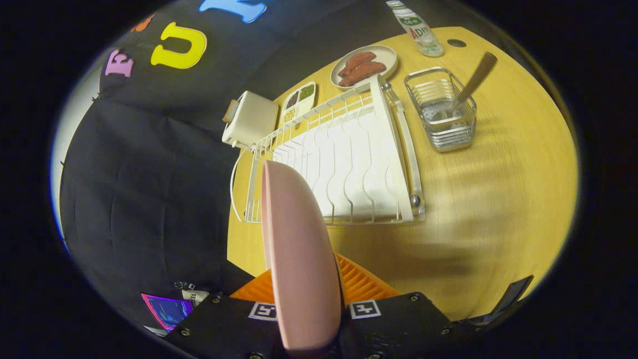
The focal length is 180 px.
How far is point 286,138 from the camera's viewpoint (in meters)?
0.55

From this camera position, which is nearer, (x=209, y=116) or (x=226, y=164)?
(x=209, y=116)

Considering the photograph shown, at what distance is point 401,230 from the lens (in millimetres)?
247

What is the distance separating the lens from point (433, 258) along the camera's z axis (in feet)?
0.64

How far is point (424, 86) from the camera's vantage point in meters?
0.26

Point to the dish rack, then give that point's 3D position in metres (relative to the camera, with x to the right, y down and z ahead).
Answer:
(343, 161), at (0.049, -0.041, 0.358)

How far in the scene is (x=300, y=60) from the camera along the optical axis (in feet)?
1.74

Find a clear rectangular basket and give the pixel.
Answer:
(443,112)

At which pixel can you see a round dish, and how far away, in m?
(364,67), 0.375 m

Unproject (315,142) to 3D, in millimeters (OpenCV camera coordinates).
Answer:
(-8, -104, 429)

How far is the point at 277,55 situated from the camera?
1.649 ft

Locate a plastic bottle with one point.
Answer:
(416, 27)

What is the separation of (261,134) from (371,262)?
1.706ft

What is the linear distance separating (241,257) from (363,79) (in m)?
0.75

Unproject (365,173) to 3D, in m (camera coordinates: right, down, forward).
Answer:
(0.084, -0.012, 0.318)

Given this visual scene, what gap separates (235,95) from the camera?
27.31 inches

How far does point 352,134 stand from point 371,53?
0.31 m

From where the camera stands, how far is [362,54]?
0.39m

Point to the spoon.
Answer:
[467,87]

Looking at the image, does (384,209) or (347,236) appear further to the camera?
(347,236)

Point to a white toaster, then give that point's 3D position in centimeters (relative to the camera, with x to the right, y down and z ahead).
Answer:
(250, 120), at (-22.4, -22.3, 53.3)

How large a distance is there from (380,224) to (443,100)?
10.35 inches

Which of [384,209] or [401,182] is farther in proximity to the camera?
[384,209]
